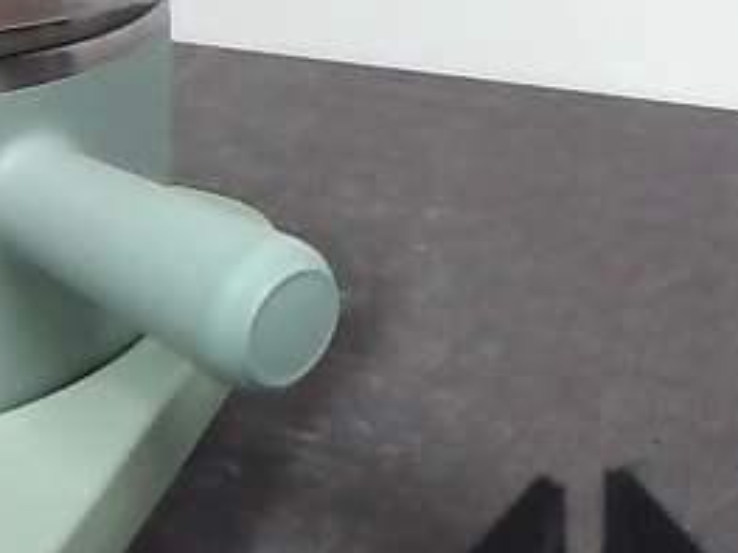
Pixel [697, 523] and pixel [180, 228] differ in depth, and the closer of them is pixel [180, 228].
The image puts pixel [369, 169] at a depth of 24 inches.
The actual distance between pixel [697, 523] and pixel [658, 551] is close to 11 inches.
